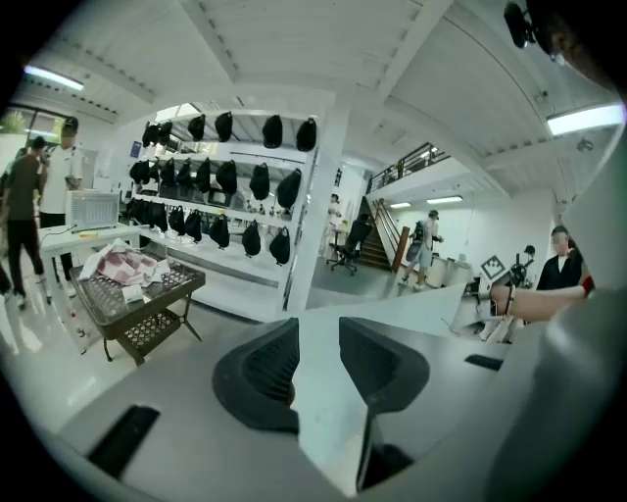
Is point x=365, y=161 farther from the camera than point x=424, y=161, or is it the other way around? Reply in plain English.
Point x=365, y=161 is further.

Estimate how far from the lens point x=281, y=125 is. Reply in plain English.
Around 0.88 m.

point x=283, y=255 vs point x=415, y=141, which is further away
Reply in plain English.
Point x=415, y=141 is more distant.

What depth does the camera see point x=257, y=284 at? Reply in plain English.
About 1.75 m from the camera.

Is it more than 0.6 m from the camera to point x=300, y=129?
yes

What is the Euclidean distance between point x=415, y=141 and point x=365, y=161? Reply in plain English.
They're about 2.70 m apart.

